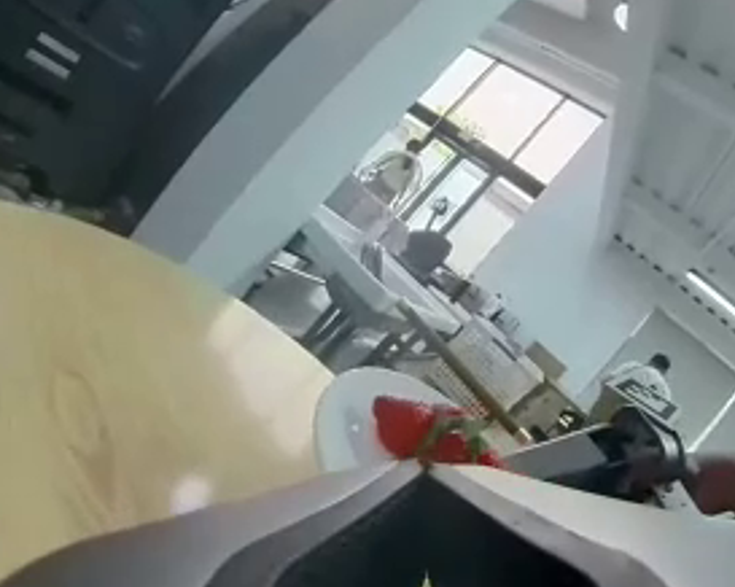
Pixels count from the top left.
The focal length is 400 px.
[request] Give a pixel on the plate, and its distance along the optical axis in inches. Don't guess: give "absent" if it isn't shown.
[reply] <362, 424>, 9.2 in
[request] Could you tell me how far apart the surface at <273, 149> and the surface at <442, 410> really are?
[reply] Roughly 26.2 in in a straight line.
